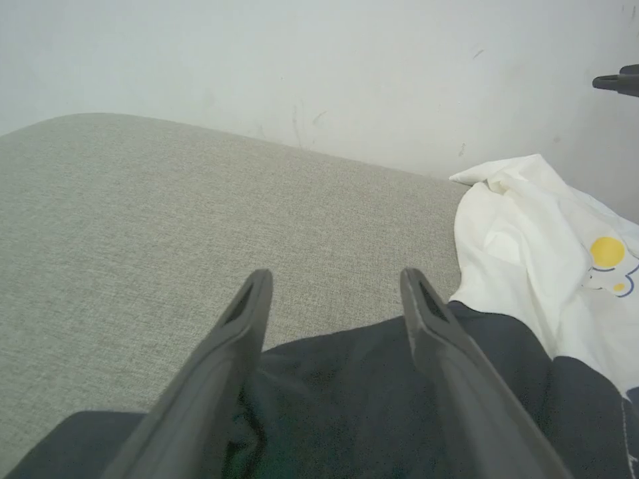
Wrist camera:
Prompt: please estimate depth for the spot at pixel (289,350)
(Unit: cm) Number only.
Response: 16.3

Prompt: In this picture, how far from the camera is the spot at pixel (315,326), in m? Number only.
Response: 0.182

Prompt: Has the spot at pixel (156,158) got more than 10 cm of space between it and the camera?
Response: yes

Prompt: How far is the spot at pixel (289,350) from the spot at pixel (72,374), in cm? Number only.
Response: 9.8

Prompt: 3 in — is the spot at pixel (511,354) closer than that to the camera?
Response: no

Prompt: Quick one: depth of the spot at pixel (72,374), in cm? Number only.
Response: 15.7

